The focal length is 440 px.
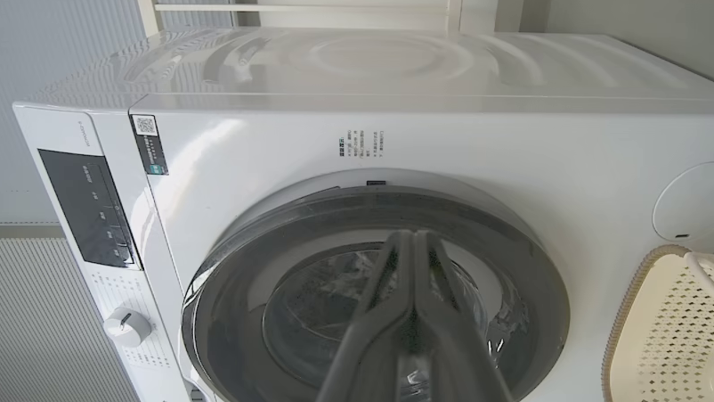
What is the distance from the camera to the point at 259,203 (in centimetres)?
48.4

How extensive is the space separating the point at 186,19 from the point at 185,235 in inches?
33.03

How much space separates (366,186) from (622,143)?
0.27m

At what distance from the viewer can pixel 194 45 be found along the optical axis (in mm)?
664

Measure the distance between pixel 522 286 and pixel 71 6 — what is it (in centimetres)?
127.7

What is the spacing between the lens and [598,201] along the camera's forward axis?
468 mm

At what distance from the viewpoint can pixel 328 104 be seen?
17.29 inches

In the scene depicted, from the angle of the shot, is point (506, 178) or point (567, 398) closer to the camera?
point (506, 178)

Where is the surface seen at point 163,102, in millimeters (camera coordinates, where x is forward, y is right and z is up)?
(461, -198, 102)

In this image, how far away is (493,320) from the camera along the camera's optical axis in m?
0.54

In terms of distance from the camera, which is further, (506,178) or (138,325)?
(138,325)

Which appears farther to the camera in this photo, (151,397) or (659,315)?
(151,397)

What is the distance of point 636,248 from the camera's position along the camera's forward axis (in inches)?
19.75

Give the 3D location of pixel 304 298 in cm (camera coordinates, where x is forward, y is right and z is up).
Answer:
(56.9, -6.4, -12.2)

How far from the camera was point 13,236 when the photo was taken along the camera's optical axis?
1501 millimetres

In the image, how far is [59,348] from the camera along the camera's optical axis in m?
1.77

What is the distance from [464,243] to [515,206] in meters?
0.08

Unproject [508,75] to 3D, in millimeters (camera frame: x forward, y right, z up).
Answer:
(518, 189, 156)

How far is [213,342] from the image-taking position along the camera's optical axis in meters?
0.54

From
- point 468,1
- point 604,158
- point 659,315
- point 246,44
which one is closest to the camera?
point 604,158

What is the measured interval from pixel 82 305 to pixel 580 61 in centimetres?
176.2

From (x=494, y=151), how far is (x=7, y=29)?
135.6 centimetres

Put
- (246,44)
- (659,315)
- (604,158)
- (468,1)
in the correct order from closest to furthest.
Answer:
(604,158)
(659,315)
(246,44)
(468,1)
